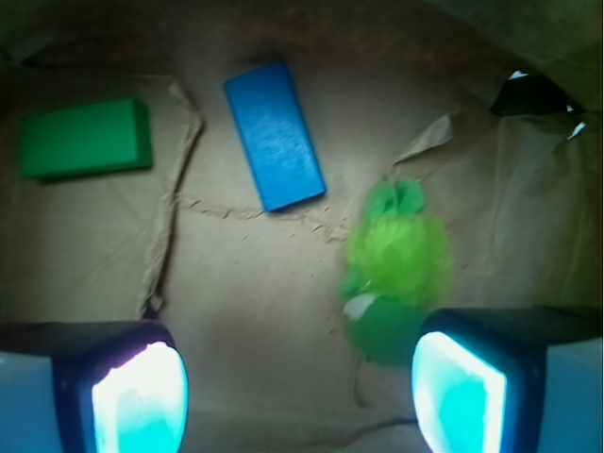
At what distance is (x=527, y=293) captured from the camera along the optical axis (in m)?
0.14

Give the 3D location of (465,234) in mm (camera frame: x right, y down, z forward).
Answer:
(85, 2, 144)

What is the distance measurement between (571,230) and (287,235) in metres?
0.13

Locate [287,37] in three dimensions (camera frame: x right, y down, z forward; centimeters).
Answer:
(0.0, -9.0, 14.1)

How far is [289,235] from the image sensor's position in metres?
0.15

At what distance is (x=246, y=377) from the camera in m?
0.14

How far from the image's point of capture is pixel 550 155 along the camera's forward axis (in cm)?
13.2

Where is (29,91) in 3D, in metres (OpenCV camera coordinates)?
(-0.133, -0.072, 0.147)

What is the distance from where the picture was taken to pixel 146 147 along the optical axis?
0.476 ft

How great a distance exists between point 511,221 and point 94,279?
200 millimetres

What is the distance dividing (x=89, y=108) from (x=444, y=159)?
6.61 inches

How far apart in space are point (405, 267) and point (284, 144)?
70mm

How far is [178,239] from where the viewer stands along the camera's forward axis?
0.15 metres

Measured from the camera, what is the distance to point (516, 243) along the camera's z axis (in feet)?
0.46

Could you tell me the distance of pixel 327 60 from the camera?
0.478ft

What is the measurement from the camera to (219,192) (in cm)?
15.0

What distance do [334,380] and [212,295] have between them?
0.234 feet

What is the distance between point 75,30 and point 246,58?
84mm
